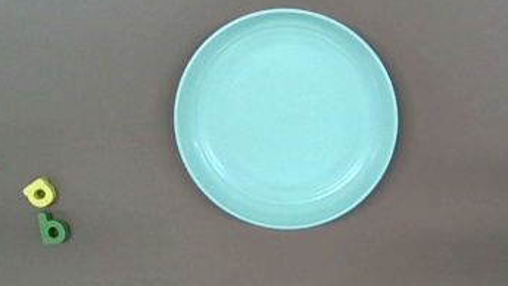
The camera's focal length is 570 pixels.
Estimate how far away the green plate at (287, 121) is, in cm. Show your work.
Physical size ≈ 19.9 cm
Edge pixels: (174, 119), (398, 119)
Size in pixels = 398 - 174 = 224 px
Distance from the camera = focal length · physical size / size in pixels = 570 · 19.9 / 224 = 50.6 cm
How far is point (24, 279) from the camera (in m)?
0.57
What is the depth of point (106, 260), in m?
0.56
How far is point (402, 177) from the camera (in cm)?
54.2
